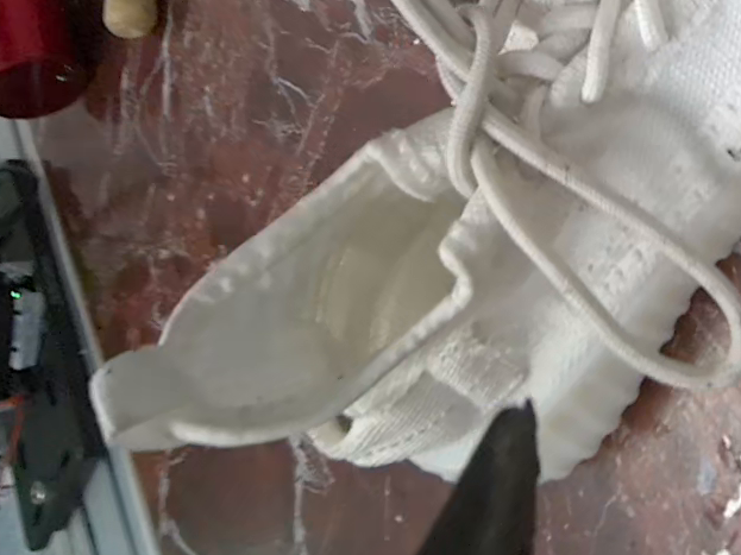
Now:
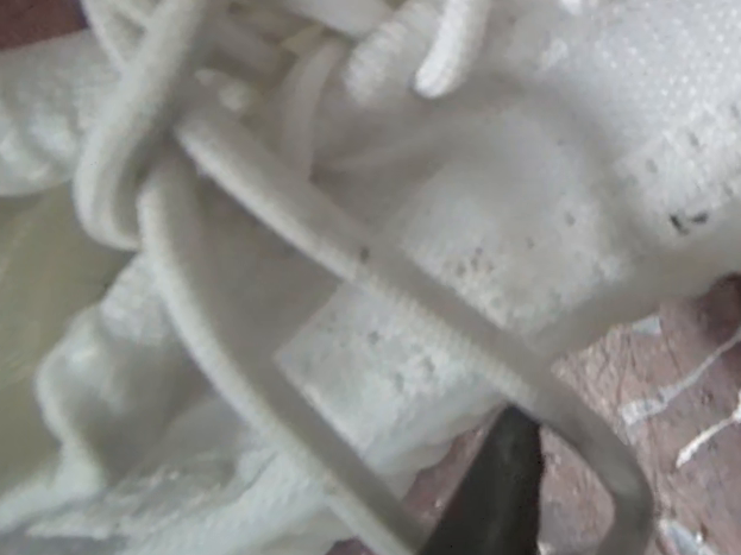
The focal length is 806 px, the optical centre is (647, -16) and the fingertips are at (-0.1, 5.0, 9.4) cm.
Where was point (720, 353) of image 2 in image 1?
out of view
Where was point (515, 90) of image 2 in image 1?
[635, 100]
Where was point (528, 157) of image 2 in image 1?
[650, 136]
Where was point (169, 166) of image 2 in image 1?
[481, 143]
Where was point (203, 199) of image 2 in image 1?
[498, 156]
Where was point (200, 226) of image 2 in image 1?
[498, 172]
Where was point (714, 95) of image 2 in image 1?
[737, 80]
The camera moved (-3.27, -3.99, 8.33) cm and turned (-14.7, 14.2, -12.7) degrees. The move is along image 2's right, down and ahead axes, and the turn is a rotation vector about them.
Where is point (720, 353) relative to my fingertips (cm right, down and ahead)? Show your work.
In image 1: out of view, so can't triangulate
Estimated depth ≈ 12.6 cm
Right of the camera ≈ 1.2 cm
Down from the camera ≈ 5.4 cm
From the fingertips = (right, down, depth) − fingertips = (1.2, 5.4, 12.6) − (-0.1, 5.0, 9.4) = (1.3, 0.4, 3.2) cm
If I closed now, would that point be between the fingertips? no
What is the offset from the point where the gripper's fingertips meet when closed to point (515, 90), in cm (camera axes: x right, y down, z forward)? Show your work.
In image 1: (635, 100)
Lens distortion: small
Corrected for the turn = (635, 100) rotated by (14.7, -14.2, 12.7) degrees = (428, -136)
Shift in y = -136 − 90 = -226 px
Pixels from centre = -136 − (-16) = -120 px
Depth = (focal length × move down − pixels from centre × move ahead) ÷ shift = (806 × (-3.99) − (-120) × 8.33) ÷ (-226) = (-3215.94 − (-999.6)) ÷ (-226) = -2216.34 ÷ (-226) = 9.8 cm
Right of the camera = (x − centre x) × depth ÷ focal length = (515 − 647) × 9.8 ÷ 806 = -1.6 cm
Down from the camera = (y − centre y) × depth ÷ focal length = (90 − (-16)) × 9.8 ÷ 806 = 1.3 cm
From the fingertips = (right, down, depth) − fingertips = (-1.6, 1.3, 9.8) − (-0.1, 5.0, 9.4) = (-1.5, -3.7, 0.4) cm
If I closed now, would that point be between the fingertips? no
